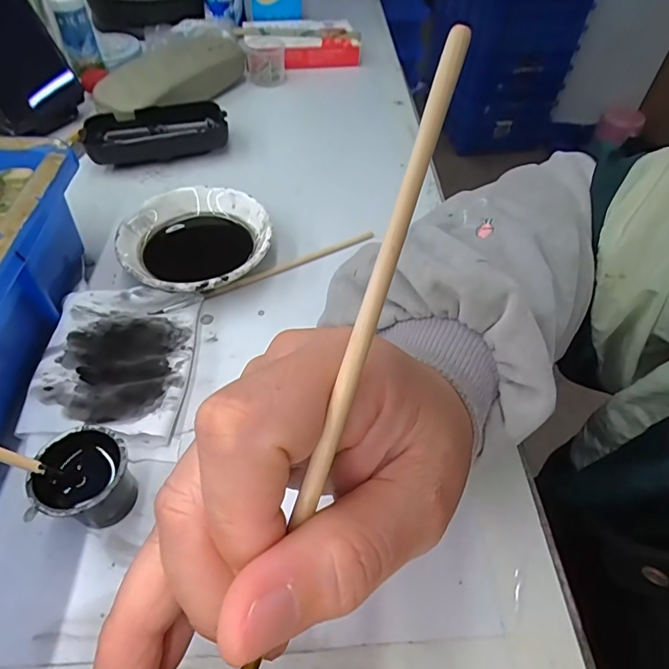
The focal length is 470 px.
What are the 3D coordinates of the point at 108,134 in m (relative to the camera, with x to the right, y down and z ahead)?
(-0.186, -0.165, 0.387)

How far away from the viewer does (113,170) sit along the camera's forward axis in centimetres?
37.7

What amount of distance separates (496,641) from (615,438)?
15.0cm

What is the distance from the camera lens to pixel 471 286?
0.176 m

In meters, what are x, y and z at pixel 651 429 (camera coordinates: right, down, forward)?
(0.169, 0.051, 0.251)

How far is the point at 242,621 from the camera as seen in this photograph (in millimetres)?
81

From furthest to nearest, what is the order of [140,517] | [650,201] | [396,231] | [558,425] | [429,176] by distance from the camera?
[429,176]
[558,425]
[650,201]
[140,517]
[396,231]

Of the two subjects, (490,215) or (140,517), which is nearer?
(140,517)

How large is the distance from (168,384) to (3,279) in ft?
0.288

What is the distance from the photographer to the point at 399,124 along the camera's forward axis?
1.610ft

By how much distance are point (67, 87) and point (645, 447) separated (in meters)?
0.499

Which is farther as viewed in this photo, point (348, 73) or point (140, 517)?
point (348, 73)

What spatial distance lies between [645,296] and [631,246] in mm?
27

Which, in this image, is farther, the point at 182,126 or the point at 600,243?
the point at 182,126

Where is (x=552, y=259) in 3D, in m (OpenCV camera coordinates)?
(0.104, -0.036, 0.223)

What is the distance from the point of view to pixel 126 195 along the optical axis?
0.361 m

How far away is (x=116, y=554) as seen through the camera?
203 mm

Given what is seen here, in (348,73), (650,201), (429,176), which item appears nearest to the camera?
(650,201)

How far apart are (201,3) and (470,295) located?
53.6 cm

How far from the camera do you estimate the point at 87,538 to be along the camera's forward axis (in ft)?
0.680

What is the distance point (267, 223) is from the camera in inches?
12.05

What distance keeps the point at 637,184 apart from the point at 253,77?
1.223 feet

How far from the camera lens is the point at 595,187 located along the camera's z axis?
266 millimetres
